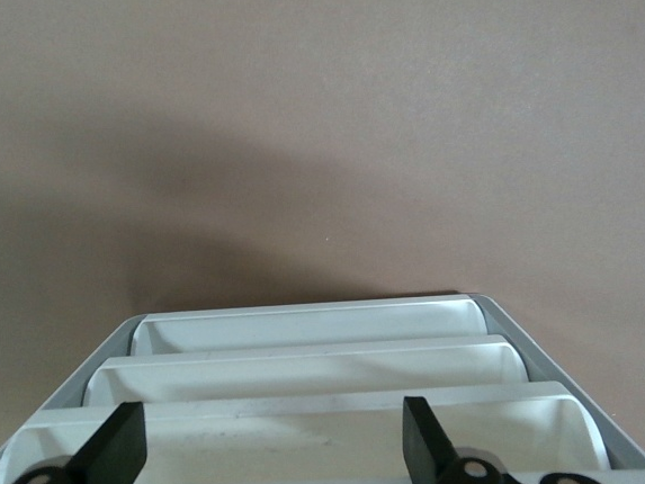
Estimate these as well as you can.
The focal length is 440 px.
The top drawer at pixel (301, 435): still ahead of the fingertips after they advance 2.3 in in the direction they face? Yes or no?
No.
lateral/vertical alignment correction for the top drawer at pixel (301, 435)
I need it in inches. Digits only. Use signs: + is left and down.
(-0.4, 1.1)
